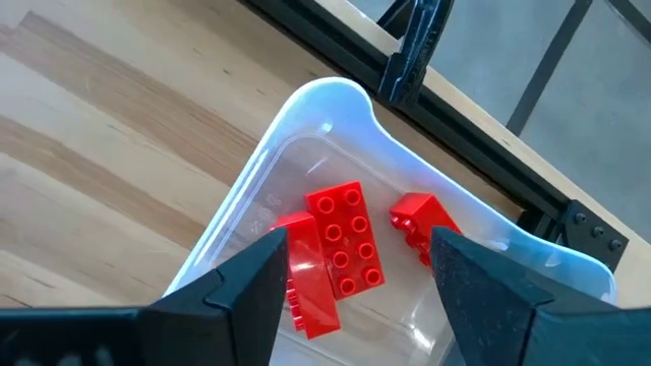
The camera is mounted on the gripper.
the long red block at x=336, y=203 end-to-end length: 6.2 centimetres
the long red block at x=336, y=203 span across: 3.0 centimetres
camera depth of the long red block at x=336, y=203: 18.7 centimetres
